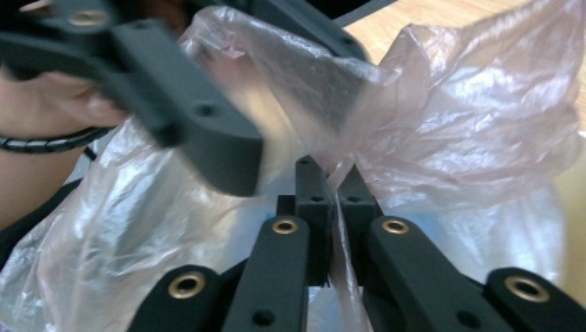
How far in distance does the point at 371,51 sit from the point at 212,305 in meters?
0.442

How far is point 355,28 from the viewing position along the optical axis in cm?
47.9

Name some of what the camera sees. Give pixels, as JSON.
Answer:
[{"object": "bag", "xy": [470, 132]}]

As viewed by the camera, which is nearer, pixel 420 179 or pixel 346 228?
pixel 346 228

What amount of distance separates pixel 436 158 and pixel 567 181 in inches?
7.04

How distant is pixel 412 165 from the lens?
0.541 feet

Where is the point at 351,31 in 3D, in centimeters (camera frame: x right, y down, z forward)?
(9.4, -21.4, 47.6)

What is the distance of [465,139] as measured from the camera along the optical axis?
0.563ft

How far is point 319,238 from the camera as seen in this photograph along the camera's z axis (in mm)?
80

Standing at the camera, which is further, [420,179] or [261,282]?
[420,179]

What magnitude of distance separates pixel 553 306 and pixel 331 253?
46mm

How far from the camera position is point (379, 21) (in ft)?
1.552

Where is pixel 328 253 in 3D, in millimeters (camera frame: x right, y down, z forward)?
(10, 24, 82)

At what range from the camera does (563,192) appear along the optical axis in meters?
0.251

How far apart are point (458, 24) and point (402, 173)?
37.0 centimetres

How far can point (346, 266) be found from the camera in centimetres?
8.0

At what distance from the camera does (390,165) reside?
0.163 metres

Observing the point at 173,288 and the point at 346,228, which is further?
the point at 346,228
